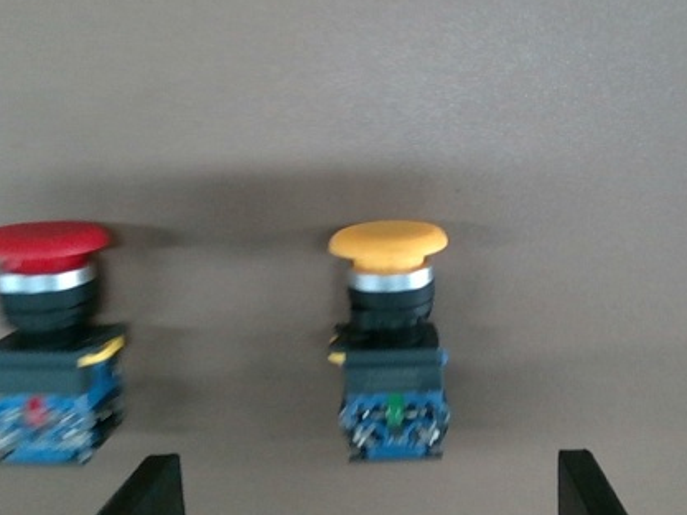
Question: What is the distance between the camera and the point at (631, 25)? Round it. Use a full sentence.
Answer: The point at (631, 25) has a depth from the camera of 21cm.

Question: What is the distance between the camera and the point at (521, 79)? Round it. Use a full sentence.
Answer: The point at (521, 79) has a depth from the camera of 22cm.

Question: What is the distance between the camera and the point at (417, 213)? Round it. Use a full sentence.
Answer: The point at (417, 213) has a depth from the camera of 23cm.

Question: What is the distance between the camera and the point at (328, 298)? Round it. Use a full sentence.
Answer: The point at (328, 298) has a depth from the camera of 24cm.

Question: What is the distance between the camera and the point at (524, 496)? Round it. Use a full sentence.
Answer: The point at (524, 496) has a depth from the camera of 25cm.

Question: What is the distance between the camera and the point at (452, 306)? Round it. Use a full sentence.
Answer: The point at (452, 306) has a depth from the camera of 24cm.

